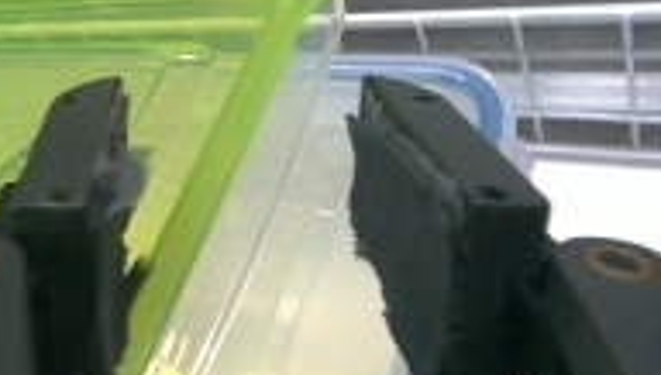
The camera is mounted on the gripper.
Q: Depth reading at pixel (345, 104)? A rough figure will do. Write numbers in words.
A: eighteen centimetres
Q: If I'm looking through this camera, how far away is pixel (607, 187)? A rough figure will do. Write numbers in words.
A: twenty-three centimetres
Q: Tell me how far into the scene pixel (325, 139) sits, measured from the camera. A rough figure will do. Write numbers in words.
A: eighteen centimetres
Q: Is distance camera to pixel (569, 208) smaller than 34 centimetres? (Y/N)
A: Y
